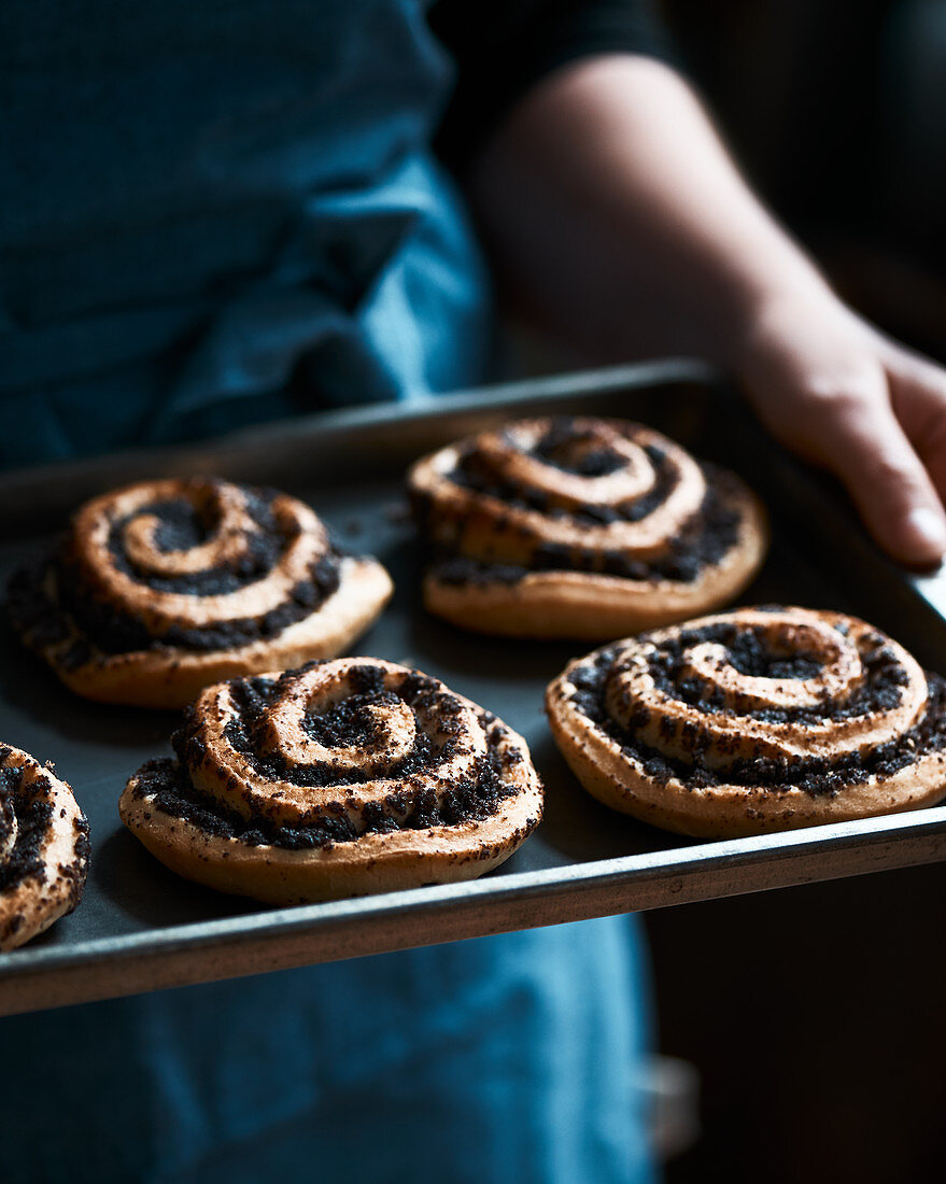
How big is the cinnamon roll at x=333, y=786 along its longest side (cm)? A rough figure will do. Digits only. 11
